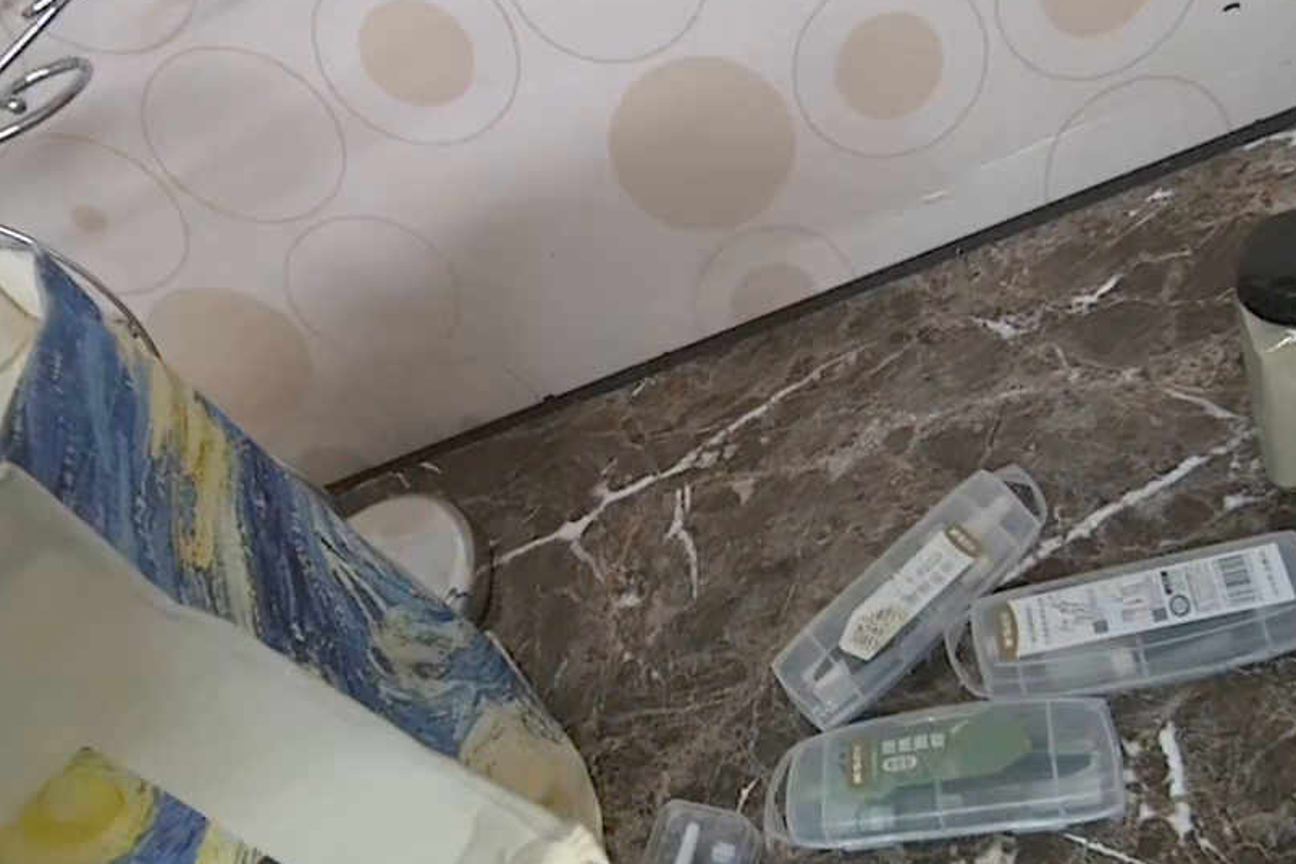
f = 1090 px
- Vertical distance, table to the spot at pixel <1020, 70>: 6.1 cm.
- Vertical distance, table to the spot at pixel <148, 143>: 22.6 cm.
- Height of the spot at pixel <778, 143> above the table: 7.8 cm.
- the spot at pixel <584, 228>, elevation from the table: 7.7 cm.
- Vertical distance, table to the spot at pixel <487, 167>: 13.4 cm.
